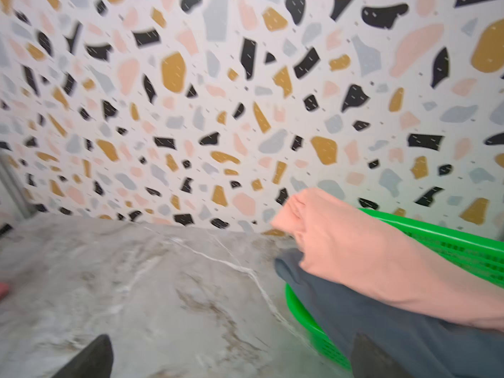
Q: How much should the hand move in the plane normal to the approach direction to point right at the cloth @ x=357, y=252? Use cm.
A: right: 15.4; down: 8.8
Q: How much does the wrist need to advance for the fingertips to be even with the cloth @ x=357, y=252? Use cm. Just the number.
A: 17.3
